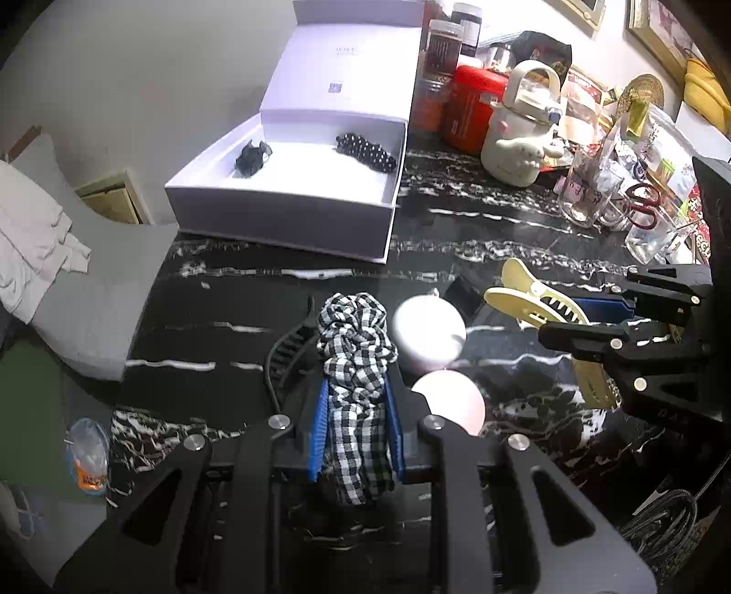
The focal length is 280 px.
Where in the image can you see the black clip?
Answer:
(251,158)
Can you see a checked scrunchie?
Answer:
Yes
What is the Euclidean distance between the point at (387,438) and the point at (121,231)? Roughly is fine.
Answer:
38 in
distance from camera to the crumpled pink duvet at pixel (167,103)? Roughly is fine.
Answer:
There isn't a crumpled pink duvet in this view.
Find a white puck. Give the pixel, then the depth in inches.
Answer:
(430,333), 7 in
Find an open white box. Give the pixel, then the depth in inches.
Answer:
(282,214), 9 in
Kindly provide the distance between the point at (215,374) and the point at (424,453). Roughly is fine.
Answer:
6 in
